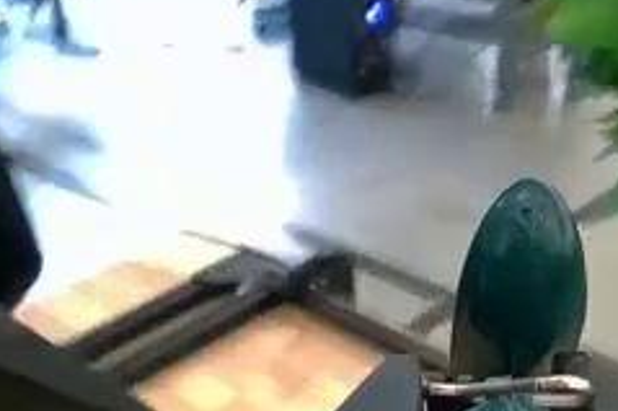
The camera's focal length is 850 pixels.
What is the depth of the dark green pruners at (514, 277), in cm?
10.3
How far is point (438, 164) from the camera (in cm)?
308.6
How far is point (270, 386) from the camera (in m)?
0.67
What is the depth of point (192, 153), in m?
3.15
